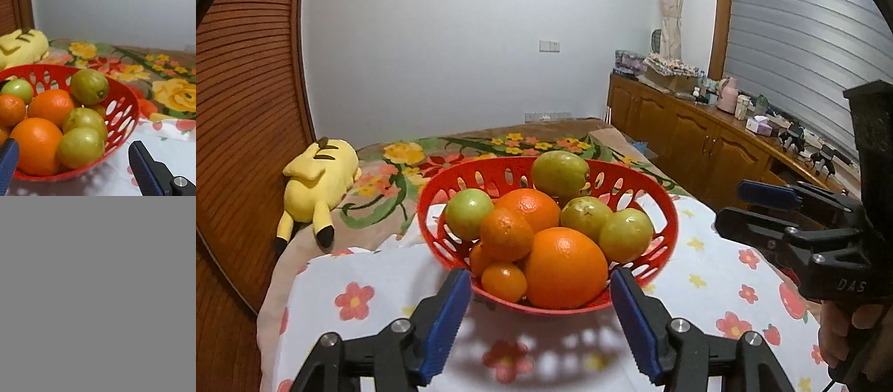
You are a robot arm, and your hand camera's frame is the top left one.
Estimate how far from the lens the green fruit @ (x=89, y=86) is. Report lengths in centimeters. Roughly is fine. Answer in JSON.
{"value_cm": 28}
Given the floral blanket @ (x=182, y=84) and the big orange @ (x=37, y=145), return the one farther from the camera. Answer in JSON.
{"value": "floral blanket"}
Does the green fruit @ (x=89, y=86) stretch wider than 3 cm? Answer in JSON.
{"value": true}
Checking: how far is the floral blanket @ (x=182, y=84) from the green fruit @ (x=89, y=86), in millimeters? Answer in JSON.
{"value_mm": 841}
